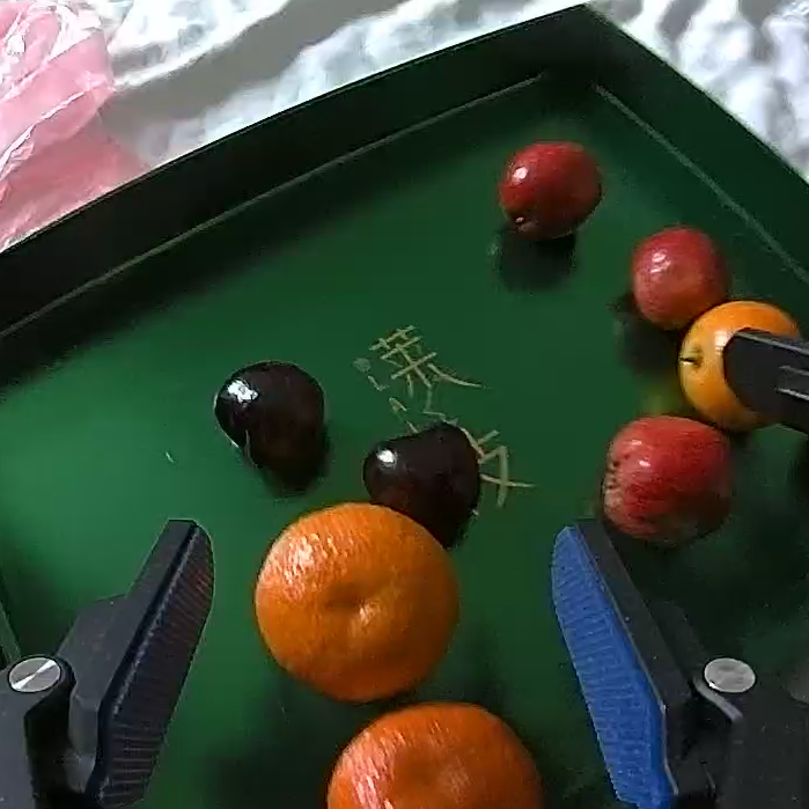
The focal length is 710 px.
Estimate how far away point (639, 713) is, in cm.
7.0
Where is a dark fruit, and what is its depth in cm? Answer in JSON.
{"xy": [427, 477], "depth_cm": 17.0}
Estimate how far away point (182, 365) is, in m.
0.210
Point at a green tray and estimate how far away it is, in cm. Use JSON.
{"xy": [48, 388], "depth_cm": 20.6}
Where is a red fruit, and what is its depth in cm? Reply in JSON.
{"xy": [664, 466], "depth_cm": 16.3}
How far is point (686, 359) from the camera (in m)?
0.189
